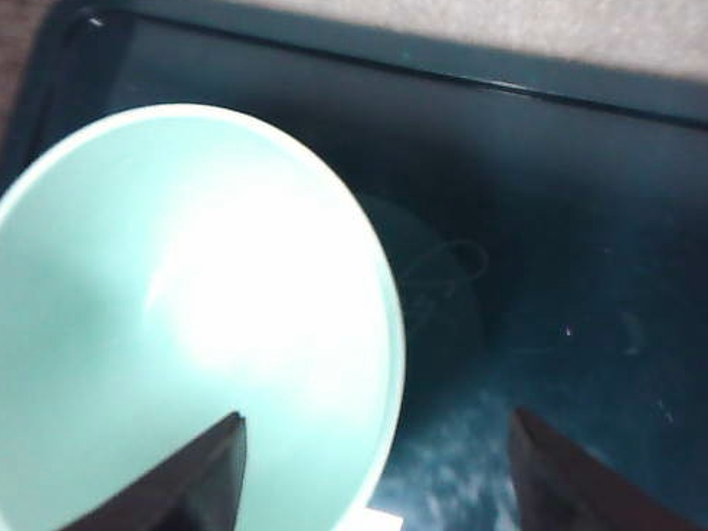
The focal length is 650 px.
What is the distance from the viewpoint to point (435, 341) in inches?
7.53

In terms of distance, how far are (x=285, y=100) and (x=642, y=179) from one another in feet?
0.369

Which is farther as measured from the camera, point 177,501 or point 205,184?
point 205,184

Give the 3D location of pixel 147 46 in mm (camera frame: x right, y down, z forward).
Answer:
(-73, -77, 233)

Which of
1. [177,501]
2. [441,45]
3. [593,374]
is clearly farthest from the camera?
[441,45]

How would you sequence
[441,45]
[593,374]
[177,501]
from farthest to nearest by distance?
[441,45], [593,374], [177,501]

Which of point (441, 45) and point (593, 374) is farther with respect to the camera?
point (441, 45)

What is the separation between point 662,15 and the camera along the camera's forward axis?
7.21 inches

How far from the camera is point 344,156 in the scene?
0.206m

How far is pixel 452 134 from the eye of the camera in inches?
7.71

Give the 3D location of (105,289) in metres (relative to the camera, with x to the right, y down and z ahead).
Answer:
(-0.076, 0.008, 0.201)

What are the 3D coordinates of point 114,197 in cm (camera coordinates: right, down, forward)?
(-6.8, -1.9, 18.7)

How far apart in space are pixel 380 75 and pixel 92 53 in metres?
0.109

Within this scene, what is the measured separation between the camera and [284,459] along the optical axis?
0.190m

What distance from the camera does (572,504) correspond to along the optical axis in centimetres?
8.8

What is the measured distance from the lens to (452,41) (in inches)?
7.81

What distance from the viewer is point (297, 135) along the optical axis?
212 millimetres

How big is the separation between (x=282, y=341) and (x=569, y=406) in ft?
0.288

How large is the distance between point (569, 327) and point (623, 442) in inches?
1.32

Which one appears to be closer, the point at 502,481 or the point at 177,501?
the point at 177,501

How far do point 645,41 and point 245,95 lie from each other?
0.124m

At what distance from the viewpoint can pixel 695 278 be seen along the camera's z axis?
171 millimetres

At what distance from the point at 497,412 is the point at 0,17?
23.7cm
